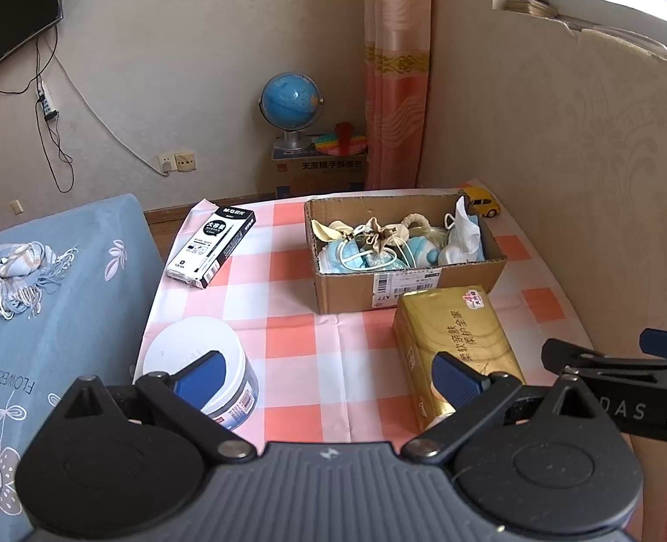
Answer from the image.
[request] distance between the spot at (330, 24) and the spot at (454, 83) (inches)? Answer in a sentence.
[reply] The segment joining the spot at (330, 24) and the spot at (454, 83) has a length of 24.0 inches.
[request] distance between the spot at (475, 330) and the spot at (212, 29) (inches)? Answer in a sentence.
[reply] The segment joining the spot at (475, 330) and the spot at (212, 29) has a length of 48.9 inches.
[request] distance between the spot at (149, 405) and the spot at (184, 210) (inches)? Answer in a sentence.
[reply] The segment joining the spot at (149, 405) and the spot at (184, 210) has a length of 58.9 inches.
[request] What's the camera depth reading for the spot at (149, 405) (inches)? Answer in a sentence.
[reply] The photo places the spot at (149, 405) at a depth of 2.9 inches.
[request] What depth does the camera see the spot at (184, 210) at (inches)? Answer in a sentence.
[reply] The depth of the spot at (184, 210) is 54.4 inches.
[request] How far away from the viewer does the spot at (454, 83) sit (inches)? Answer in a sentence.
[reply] The spot at (454, 83) lies at roughly 24.9 inches from the camera.
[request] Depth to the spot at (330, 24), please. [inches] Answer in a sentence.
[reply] The z-distance from the camera to the spot at (330, 24) is 36.2 inches.
